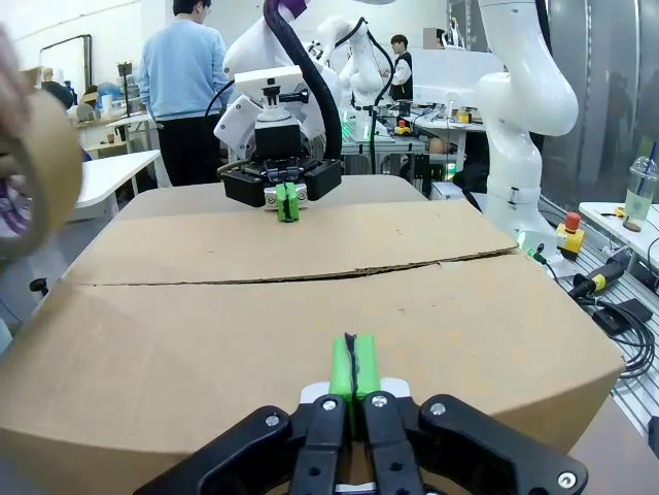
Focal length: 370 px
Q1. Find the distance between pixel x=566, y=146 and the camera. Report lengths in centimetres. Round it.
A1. 316 cm.

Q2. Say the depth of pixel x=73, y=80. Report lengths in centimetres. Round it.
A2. 376 cm.

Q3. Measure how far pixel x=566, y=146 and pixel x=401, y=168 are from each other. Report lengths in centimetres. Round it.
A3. 218 cm.

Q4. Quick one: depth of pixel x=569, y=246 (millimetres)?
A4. 762 mm.

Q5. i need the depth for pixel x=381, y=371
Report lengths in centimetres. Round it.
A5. 16 cm.

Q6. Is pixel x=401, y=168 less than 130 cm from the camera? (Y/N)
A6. N.

